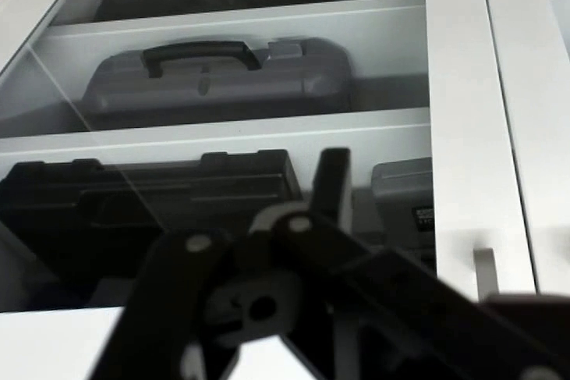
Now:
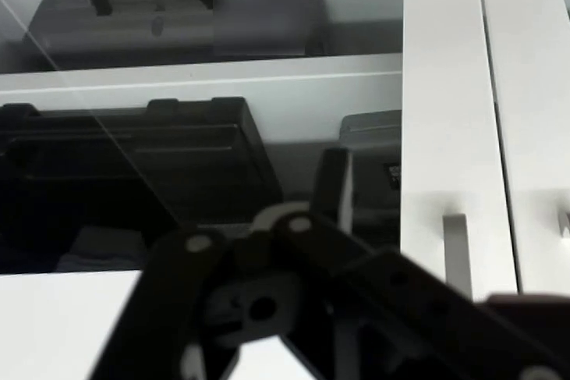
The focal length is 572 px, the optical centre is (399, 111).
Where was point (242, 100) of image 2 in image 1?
[284, 152]
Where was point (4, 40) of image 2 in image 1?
[63, 100]
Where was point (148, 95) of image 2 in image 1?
[200, 149]
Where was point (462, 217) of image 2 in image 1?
[489, 251]
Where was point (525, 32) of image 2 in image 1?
[537, 88]
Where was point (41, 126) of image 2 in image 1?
[106, 178]
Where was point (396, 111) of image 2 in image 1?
[424, 158]
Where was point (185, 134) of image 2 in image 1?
[236, 183]
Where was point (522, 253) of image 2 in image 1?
[542, 282]
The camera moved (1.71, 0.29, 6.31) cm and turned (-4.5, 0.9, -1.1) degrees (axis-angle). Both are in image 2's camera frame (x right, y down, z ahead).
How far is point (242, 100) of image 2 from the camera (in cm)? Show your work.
Same point in image 1: (284, 152)
Lens distortion: small
With the camera's turn undone = (284, 152) rotated by (4.5, -0.9, 1.1) degrees = (275, 105)
Shift in x = 275 - 242 = 33 px
Pixels from centre = 275 - 399 = -124 px
Depth = (focal length * move right - pixels from centre * move ahead) / shift = (572 * 1.71 - (-124) * 6.31) / 33 = (978.12 - (-782.44)) / 33 = 1760.56 / 33 = 53.4 cm
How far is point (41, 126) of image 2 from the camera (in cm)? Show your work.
Same point in image 1: (106, 178)
Lens distortion: small
With the camera's turn undone = (106, 178) rotated by (4.5, -0.9, 1.1) degrees = (95, 127)
Shift in x = 95 - 41 = 54 px
Pixels from centre = 95 - 399 = -304 px
Depth = (focal length * move right - pixels from centre * move ahead) / shift = (572 * 1.71 - (-304) * 6.31) / 54 = (978.12 - (-1918.24)) / 54 = 2896.36 / 54 = 53.6 cm
